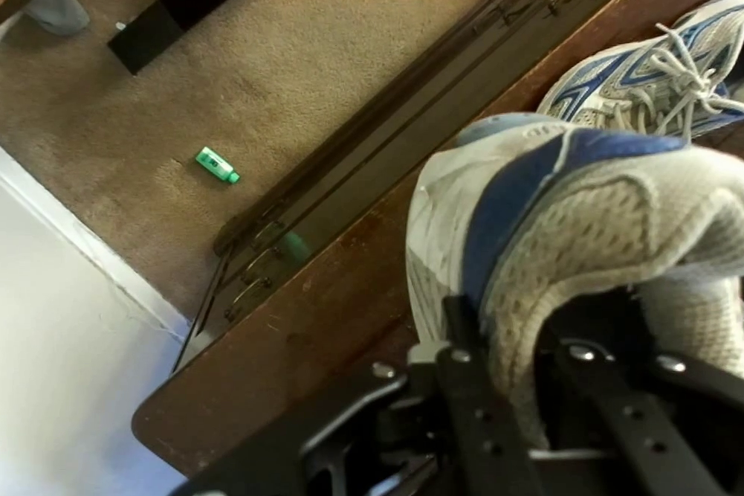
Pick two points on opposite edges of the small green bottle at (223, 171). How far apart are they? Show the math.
True size ≈ 10.5 cm
Edge pixels: (199, 152), (237, 182)
Size in the image = √((237 - 199)² + (182 - 152)²) = 48 px
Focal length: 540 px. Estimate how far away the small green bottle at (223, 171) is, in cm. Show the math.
Distance = focal length × true size / size in the image = 540 × 10.5 / 48 = 118.1 cm
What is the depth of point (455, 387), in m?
0.11
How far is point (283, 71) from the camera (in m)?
1.21
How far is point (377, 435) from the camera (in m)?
0.12
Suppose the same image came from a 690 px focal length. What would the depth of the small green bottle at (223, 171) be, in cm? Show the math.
Distance = focal length × true size / size in the image = 690 × 10.5 / 48 = 150.9 cm
